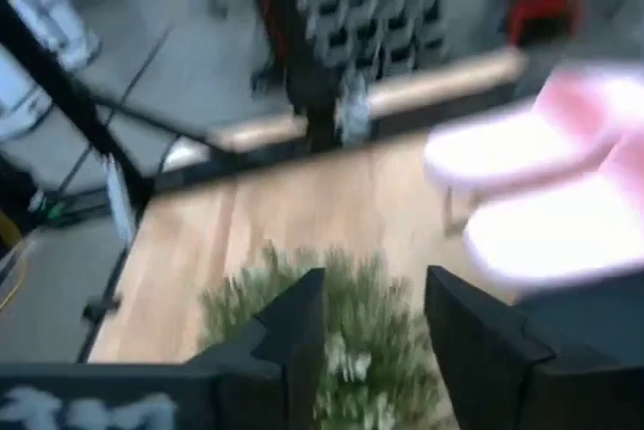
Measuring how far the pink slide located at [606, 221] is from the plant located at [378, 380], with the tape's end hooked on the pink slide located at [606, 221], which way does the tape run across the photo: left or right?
Left
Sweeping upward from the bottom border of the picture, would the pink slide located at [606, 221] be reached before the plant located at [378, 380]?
No
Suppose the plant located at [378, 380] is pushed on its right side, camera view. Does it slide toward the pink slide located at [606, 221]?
No
